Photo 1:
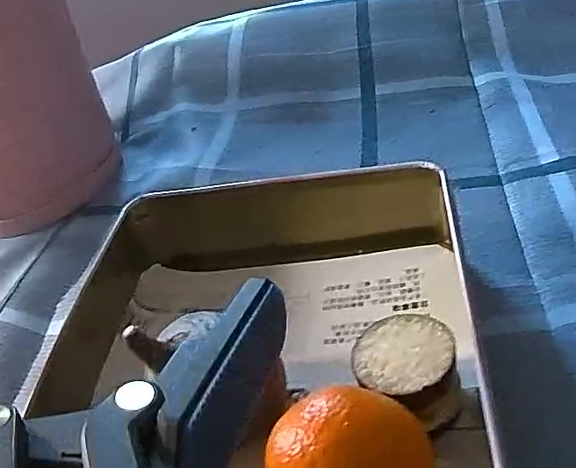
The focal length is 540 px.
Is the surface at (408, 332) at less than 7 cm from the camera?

no

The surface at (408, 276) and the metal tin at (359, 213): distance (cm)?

around 3.6 cm

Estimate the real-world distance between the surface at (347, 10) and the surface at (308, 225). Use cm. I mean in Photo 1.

around 23.3 cm

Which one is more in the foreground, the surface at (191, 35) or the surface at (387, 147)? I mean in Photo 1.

the surface at (387, 147)

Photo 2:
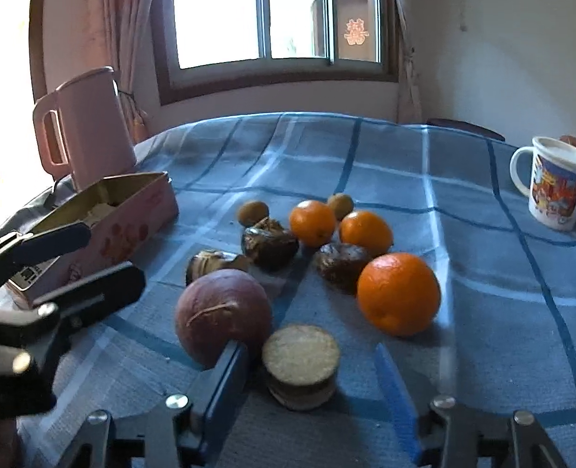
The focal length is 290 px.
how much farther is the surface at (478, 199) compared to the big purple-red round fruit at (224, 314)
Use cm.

around 17.9 cm

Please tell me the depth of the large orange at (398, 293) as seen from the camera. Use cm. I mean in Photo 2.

around 13.0 cm

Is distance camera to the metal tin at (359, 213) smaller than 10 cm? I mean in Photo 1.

no

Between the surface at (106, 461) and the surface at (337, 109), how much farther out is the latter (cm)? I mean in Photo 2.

around 174.6 cm

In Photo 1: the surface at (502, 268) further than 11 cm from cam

yes

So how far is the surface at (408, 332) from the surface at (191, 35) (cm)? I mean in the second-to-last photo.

around 35.5 cm

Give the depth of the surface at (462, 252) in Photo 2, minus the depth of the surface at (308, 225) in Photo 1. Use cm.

-4.8 cm

